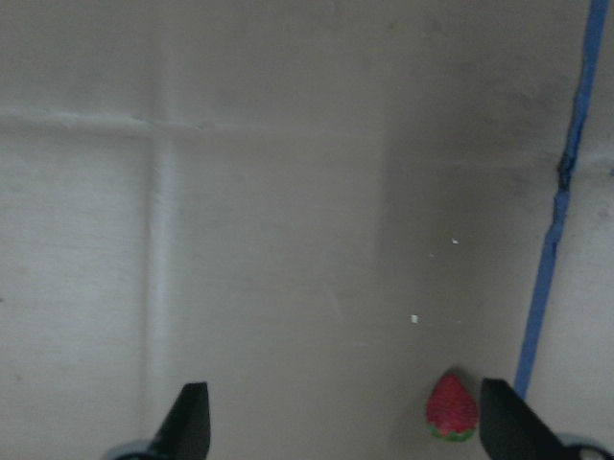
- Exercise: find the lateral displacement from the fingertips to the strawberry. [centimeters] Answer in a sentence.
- I'd say 7.3cm to the right.
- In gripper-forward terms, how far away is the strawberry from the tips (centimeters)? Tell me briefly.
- Approximately 10.2cm.
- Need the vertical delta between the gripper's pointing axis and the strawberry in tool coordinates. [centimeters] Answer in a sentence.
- It's 5.8cm down.
